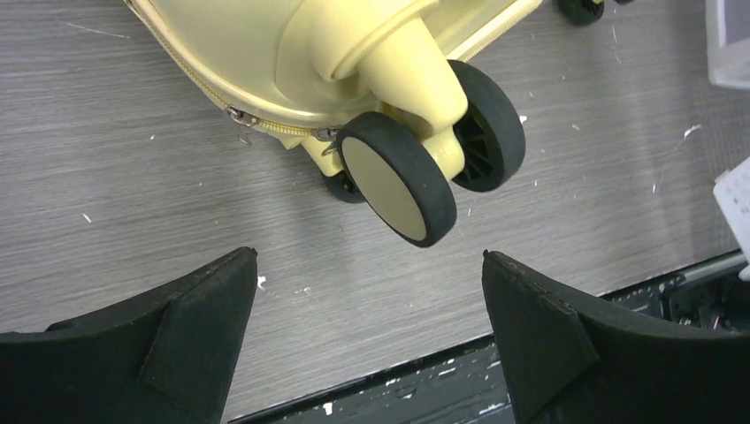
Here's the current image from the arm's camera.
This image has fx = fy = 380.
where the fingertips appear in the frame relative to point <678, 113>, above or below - Below.
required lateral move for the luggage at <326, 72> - Left.
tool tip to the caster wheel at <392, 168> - 1.8 inches.
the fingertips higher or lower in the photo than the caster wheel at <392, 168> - Lower.
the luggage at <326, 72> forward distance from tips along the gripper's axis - 1.0 inches.
